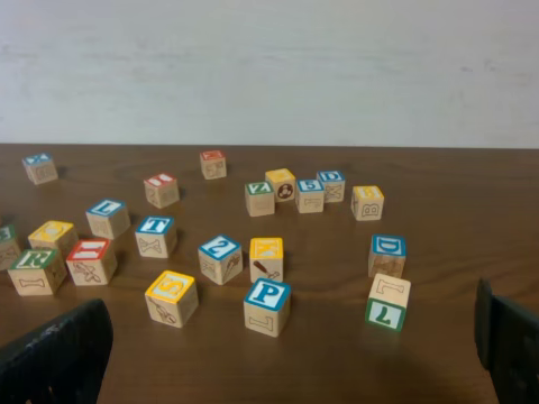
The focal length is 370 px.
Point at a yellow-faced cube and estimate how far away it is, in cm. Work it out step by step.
Location: (366, 201)
Opposite edges: (367, 186), (367, 220)
Span in pixels = 220 − 186 = 34 px
True span ≈ 4.0 cm
Distance = focal length × true span ÷ span in pixels = 370 × 4.0 ÷ 34 = 43.5 cm
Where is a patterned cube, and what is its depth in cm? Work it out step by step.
Location: (219, 253)
Opposite edges: (202, 272), (240, 245)
Span in pixels = √((240 − 202)² + (272 − 245)²) = 47 px
True span ≈ 4.6 cm
Distance = focal length × true span ÷ span in pixels = 370 × 4.6 ÷ 47 = 36.2 cm
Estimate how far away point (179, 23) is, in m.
0.528
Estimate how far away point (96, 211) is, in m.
0.386
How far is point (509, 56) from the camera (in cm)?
56.3
